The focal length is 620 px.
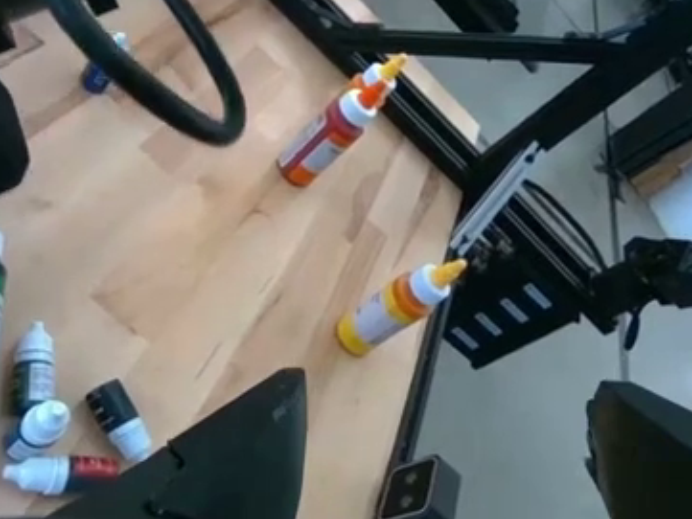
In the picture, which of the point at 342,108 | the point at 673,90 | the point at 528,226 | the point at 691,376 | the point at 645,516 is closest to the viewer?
the point at 645,516

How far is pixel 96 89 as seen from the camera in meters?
0.445

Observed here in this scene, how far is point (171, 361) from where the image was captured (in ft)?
1.246

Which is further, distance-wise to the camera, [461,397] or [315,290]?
[461,397]

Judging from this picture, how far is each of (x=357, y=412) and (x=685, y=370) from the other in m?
2.834

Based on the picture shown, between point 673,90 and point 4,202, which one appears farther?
point 673,90

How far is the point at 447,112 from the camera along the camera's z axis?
0.815 meters

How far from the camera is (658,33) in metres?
0.549

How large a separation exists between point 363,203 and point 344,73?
176mm

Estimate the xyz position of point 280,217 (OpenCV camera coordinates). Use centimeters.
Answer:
(-5.1, -3.3, 50.7)

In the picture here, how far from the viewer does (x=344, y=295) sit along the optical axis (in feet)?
1.665

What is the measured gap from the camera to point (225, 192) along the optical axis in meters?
0.480

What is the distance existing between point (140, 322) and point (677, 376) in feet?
9.346

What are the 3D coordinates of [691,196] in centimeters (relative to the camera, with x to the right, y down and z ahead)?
(211.0, -38.9, 364.1)

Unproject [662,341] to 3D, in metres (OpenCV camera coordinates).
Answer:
(1.470, 0.381, 2.746)

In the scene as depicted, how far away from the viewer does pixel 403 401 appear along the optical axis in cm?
49.2

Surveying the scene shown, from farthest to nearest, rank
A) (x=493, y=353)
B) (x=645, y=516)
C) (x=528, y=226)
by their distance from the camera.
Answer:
(x=493, y=353)
(x=528, y=226)
(x=645, y=516)

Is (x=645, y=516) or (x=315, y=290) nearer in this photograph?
(x=645, y=516)

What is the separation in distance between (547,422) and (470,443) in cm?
44.1

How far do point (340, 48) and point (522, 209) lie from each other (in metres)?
0.288

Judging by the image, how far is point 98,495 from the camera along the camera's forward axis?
64mm

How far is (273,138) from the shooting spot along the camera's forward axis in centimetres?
54.9

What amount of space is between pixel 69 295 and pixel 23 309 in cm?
2.6
